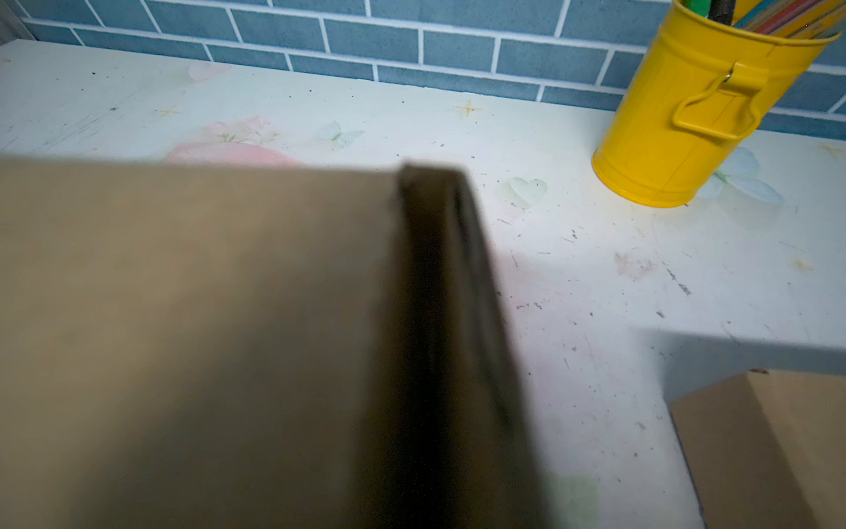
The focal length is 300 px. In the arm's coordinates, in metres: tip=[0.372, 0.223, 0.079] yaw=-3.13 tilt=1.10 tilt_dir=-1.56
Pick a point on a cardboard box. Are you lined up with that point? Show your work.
Cardboard box: at (762, 426)
Where the gripper would land, going straight down: (428, 472)
Gap right in the image ~ 0.134 m
Gap up in the image ~ 0.009 m
Image right, in the arm's axes = (cos(yaw), sin(yaw)) = (cos(-3.13), sin(-3.13)) = (-1.000, -0.012)
Image up, in the arm's axes = (-sin(yaw), cos(yaw)) = (0.012, -1.000)
Move = gap right * image right + gap up * image up = 0.134 * (-1.000, -0.012) + 0.009 * (0.012, -1.000) = (-0.134, -0.011) m
Goal = tip + move = (0.372, 0.223) + (-0.134, -0.011) = (0.238, 0.212) m
Distance to move = sqrt((-0.134)**2 + (-0.011)**2) = 0.134 m
Lined up (within 0.02 m)? 0.134 >= 0.02, so no
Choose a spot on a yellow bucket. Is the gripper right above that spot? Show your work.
Yellow bucket: at (715, 72)
Where the gripper would land, going straight down: (428, 472)
Gap right in the image ~ 0.180 m
Gap up in the image ~ 0.189 m
Image right, in the arm's axes = (cos(yaw), sin(yaw)) = (cos(-3.13), sin(-3.13)) = (-1.000, -0.012)
Image up, in the arm's axes = (-sin(yaw), cos(yaw)) = (0.012, -1.000)
Move = gap right * image right + gap up * image up = 0.180 * (-1.000, -0.012) + 0.189 * (0.012, -1.000) = (-0.178, -0.191) m
Goal = tip + move = (0.372, 0.223) + (-0.178, -0.191) = (0.194, 0.032) m
Distance to move = sqrt((-0.178)**2 + (-0.191)**2) = 0.261 m
Lined up (within 0.02 m)? 0.261 >= 0.02, so no
